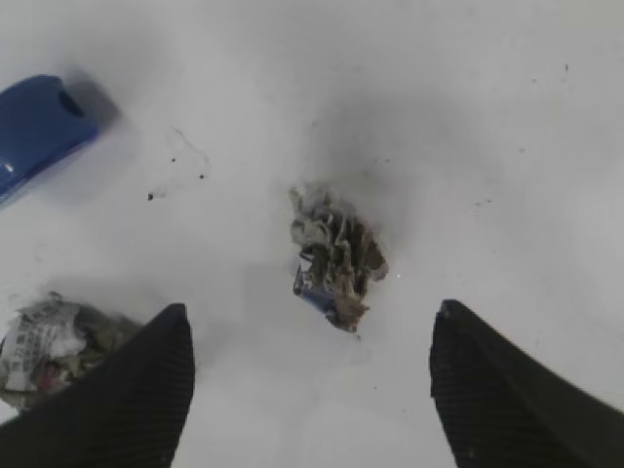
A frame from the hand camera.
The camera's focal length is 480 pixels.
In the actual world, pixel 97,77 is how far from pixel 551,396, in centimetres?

14

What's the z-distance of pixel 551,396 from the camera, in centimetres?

8

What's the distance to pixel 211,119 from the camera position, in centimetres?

14

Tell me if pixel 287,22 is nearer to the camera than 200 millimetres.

yes

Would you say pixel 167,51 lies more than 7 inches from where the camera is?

no

